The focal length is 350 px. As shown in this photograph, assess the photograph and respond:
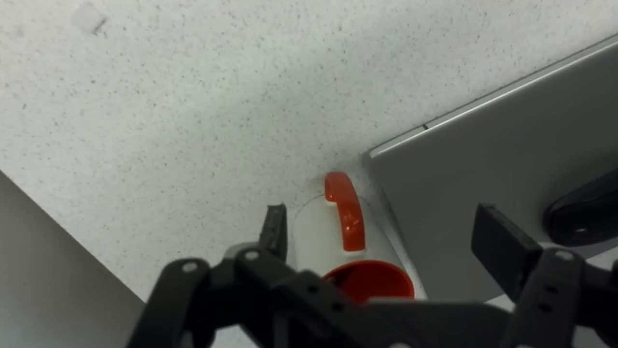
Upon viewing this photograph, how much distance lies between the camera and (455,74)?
290 mm

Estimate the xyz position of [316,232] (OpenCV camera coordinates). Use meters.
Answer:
(0.005, 0.046, 0.284)

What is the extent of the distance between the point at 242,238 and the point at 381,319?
10.67 inches

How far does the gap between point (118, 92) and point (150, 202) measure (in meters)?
0.10

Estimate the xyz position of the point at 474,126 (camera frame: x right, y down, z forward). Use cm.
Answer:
(13.7, -4.1, 29.5)

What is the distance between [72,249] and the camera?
1.251 feet

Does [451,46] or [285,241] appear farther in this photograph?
[451,46]

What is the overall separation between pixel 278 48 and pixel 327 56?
3.8 cm

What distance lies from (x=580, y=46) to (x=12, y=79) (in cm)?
43.9

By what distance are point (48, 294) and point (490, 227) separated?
0.40 metres

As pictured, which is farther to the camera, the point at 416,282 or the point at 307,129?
the point at 416,282

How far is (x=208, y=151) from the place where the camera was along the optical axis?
0.964ft

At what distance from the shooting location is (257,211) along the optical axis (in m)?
0.33

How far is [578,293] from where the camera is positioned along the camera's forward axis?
9.1cm

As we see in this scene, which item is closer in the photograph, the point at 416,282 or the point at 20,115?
the point at 20,115

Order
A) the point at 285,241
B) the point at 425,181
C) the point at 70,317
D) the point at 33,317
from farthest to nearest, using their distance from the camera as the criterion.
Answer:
the point at 70,317 → the point at 33,317 → the point at 425,181 → the point at 285,241

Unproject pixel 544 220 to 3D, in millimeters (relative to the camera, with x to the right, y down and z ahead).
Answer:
(230, 45, 349)

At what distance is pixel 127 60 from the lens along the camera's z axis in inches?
10.07

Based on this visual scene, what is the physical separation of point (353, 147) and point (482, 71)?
12.2 cm

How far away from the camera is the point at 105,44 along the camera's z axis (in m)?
0.25

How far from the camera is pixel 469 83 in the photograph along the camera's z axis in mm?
296

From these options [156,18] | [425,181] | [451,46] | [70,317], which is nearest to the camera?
[156,18]

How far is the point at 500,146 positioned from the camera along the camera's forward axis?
30.7cm
